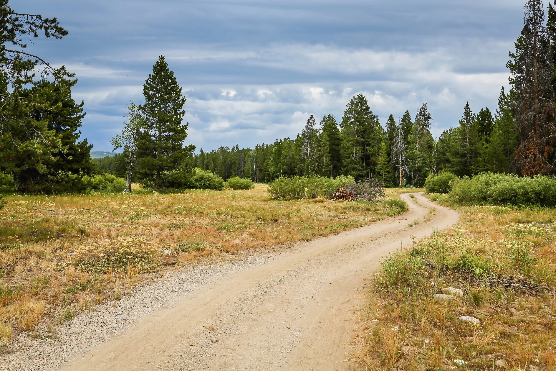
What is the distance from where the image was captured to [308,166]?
66.4 m

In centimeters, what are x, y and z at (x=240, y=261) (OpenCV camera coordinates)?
(-121, 243, 957)

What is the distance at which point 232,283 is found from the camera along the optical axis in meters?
7.50

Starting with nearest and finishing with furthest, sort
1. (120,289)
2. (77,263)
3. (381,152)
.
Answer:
(120,289)
(77,263)
(381,152)

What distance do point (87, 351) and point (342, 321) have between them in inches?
164

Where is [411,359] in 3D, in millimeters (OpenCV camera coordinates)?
(1799, 2345, 4047)

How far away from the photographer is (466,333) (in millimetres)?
4684

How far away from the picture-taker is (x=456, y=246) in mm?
9320

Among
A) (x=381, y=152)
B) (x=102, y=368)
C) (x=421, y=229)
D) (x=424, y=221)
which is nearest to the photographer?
(x=102, y=368)

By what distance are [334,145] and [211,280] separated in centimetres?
6694

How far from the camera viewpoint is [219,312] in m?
5.87

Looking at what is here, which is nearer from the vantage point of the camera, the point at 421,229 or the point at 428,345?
the point at 428,345

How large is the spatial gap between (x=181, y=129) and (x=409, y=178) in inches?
2052

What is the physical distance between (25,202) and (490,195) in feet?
109

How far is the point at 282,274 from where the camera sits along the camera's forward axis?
826cm

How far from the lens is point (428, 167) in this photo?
65000 mm

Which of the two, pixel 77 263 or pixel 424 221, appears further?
pixel 424 221

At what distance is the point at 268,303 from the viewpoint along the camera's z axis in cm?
634

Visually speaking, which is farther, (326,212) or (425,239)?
(326,212)

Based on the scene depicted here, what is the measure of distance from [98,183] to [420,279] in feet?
135

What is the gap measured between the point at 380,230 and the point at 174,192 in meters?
31.0

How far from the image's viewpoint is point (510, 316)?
5.23 metres

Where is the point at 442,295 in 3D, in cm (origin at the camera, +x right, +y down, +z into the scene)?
(328, 218, 597)
